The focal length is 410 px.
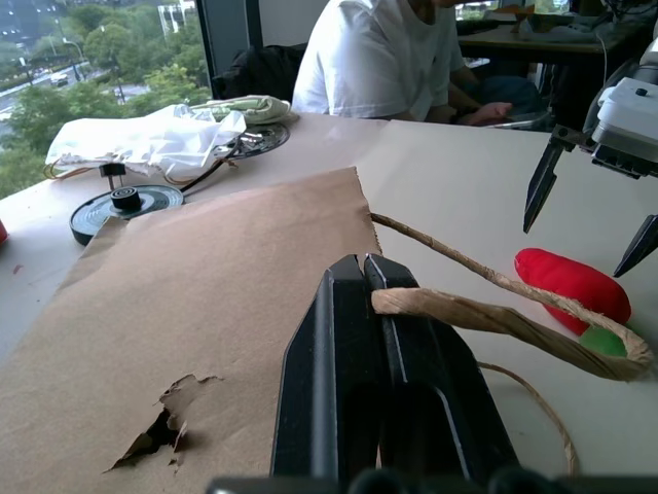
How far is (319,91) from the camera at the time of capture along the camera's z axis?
33.99 inches

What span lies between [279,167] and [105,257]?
392 mm

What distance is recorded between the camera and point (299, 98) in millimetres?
924

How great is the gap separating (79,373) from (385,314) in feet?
0.382

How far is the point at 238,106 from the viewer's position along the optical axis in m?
0.707

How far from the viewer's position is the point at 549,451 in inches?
8.60

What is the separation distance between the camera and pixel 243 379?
112 mm

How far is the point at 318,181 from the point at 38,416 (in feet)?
0.454

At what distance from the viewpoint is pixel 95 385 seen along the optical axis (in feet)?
0.416

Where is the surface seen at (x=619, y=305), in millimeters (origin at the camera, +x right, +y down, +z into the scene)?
(187, 34, 258)

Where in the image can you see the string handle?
(483,315)

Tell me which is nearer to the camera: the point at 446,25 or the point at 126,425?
the point at 126,425

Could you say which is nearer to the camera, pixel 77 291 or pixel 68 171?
pixel 77 291

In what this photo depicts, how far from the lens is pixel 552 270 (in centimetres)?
29.1

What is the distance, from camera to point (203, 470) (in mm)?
94

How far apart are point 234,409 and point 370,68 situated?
0.819 m

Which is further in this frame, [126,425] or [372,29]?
[372,29]

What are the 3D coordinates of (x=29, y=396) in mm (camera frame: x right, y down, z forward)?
(-95, 46, 128)
